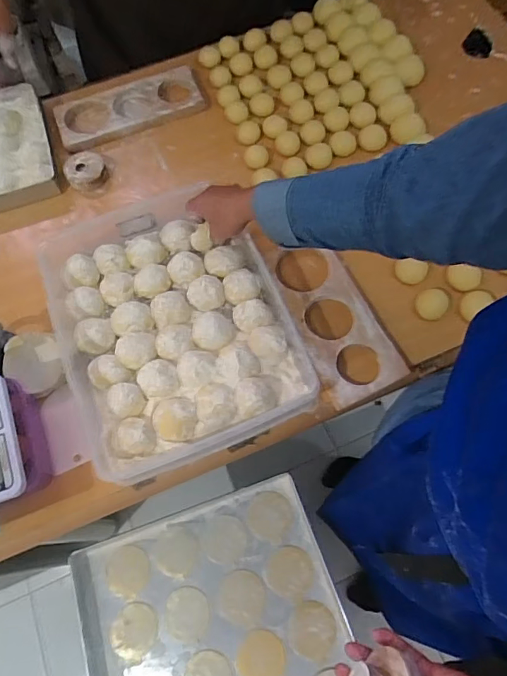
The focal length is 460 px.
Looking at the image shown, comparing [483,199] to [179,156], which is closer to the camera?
[483,199]

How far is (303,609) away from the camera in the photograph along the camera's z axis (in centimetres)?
75.3

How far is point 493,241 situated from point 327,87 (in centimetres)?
59.2

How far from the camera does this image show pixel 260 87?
0.816m

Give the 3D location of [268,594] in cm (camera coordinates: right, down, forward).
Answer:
(2.5, 42.9, 76.6)

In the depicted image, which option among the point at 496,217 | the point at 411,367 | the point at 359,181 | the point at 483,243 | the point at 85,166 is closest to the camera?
the point at 496,217

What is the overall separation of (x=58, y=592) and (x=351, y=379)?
1.055 meters

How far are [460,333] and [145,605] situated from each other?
671mm

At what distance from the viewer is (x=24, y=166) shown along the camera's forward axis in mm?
750

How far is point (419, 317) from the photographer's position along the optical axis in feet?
2.117

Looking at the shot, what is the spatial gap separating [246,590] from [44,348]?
513 millimetres

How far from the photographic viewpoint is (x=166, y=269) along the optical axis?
2.203 ft

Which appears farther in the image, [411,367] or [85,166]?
[85,166]

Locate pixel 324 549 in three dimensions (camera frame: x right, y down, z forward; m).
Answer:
(0.190, 0.566, 1.227)

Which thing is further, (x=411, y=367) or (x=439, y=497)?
(x=411, y=367)

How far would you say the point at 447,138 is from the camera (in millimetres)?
368

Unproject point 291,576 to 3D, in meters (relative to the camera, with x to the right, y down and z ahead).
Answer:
(0.065, 0.404, 0.777)

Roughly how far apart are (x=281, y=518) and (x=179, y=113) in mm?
735

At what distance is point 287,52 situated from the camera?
2.804ft

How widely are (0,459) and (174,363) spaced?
23.0cm

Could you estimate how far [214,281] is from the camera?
0.652m

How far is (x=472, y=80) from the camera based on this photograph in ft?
2.697

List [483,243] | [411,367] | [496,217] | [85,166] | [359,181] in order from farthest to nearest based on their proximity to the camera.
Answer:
[85,166] → [411,367] → [359,181] → [483,243] → [496,217]
